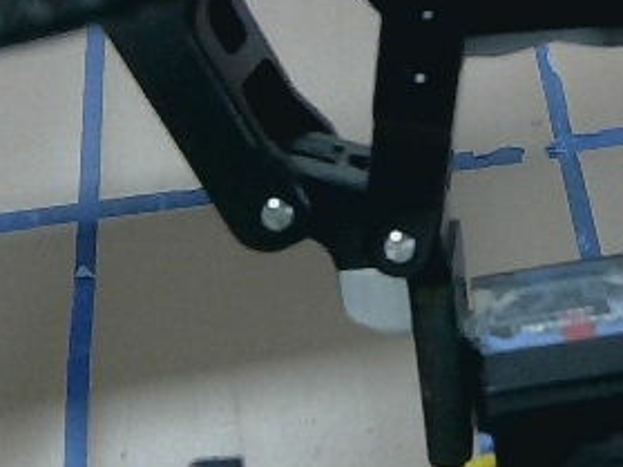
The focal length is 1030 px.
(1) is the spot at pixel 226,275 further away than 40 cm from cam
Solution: Yep
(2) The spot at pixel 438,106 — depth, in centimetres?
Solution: 14.7 cm
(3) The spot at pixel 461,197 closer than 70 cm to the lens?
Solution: Yep
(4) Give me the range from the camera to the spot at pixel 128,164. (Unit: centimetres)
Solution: 53.5 cm
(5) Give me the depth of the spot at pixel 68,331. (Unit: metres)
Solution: 0.503 m
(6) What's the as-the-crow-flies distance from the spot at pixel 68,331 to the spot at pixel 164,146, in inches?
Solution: 4.0 in
